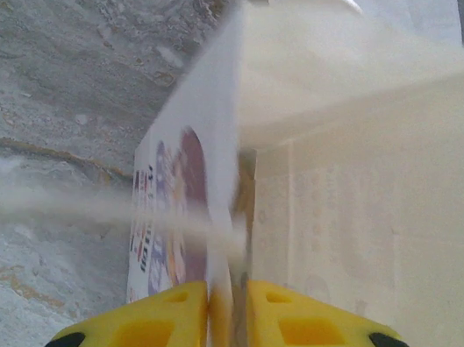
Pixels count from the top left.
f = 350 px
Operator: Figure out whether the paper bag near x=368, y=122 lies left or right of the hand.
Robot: Right.
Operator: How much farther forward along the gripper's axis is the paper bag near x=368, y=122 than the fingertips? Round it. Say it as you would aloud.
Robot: Eleven centimetres.
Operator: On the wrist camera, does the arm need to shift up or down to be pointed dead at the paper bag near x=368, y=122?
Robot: Up.
